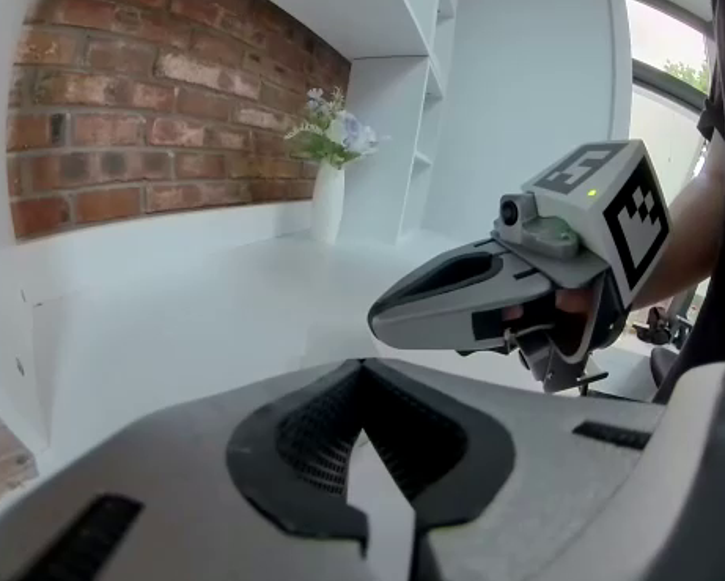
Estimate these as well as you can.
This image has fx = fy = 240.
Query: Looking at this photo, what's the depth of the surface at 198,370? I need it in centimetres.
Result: 20 centimetres from the camera.
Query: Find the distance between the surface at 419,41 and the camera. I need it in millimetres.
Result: Estimated at 348 millimetres.
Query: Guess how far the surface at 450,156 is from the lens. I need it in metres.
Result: Estimated at 0.74 metres.
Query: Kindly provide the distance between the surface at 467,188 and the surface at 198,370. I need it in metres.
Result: 0.91 metres
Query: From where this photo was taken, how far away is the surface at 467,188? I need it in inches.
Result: Around 30 inches.
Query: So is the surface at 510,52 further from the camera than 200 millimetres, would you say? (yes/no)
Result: yes
